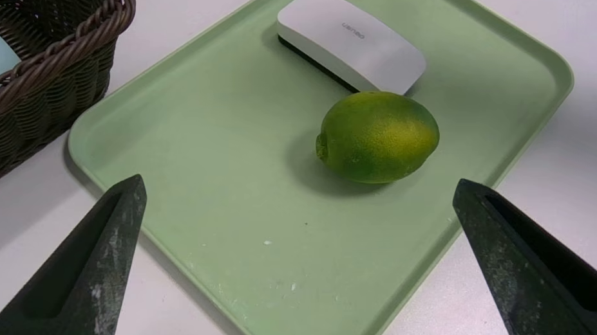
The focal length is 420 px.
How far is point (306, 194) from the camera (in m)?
0.314
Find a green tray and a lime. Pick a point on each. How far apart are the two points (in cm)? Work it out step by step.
Green tray: at (308, 248), depth ~ 29.6 cm
Lime: at (377, 141), depth ~ 27.0 cm
Difference across the image ~ 8.4 cm
Depth difference = 29.6 - 27.0 = 2.6 cm
Straight-line distance = sqrt(difference across the image**2 + depth difference**2) = sqrt(8.4**2 + 2.6**2) = 8.8 cm
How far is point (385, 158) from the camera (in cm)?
27.4
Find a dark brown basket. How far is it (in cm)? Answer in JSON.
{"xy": [59, 12], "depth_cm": 32.5}
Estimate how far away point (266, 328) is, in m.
0.271
